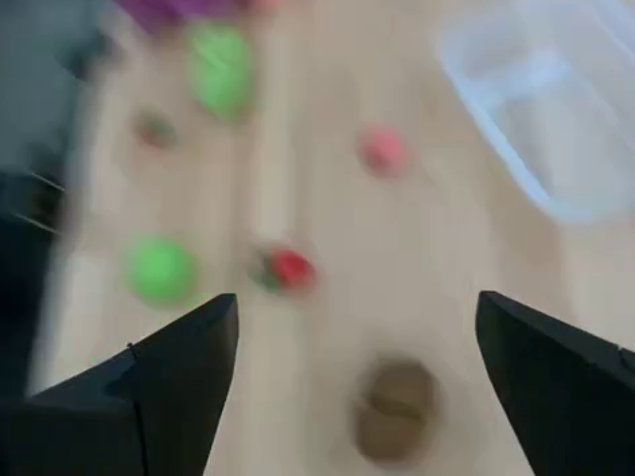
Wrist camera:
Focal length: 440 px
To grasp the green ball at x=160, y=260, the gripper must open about 1.9 inches.
